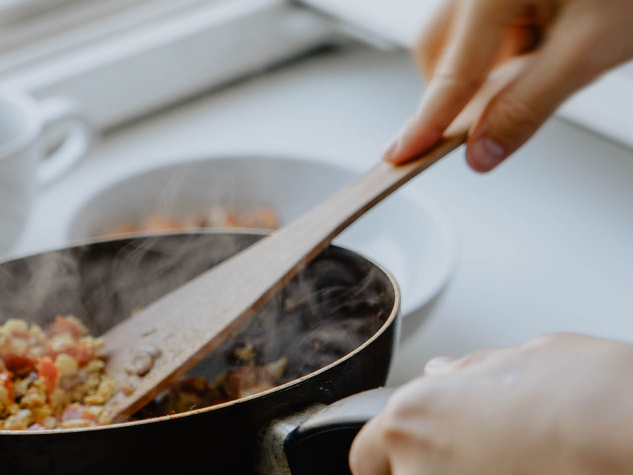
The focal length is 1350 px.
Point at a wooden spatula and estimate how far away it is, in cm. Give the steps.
Pixel: (254, 276)
Edges: (107, 406), (525, 60)
Apparent span = √((525 - 107)² + (406 - 60)²) = 543 px
Actual span ≈ 20.6 cm
Distance from the camera = focal length × actual span / apparent span = 1350 × 20.6 / 543 = 51.2 cm
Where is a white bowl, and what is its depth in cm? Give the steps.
Pixel: (290, 196)
Edges: (88, 199), (456, 248)
Apparent span = √((456 - 88)² + (248 - 199)²) = 371 px
Actual span ≈ 19.5 cm
Distance from the camera = focal length × actual span / apparent span = 1350 × 19.5 / 371 = 71.0 cm
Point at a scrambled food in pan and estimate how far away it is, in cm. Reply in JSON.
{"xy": [28, 375], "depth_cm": 51.3}
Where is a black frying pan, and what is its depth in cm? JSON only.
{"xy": [154, 451], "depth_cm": 42.3}
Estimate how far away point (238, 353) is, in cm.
54.6
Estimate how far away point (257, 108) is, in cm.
87.8
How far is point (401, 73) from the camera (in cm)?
93.5
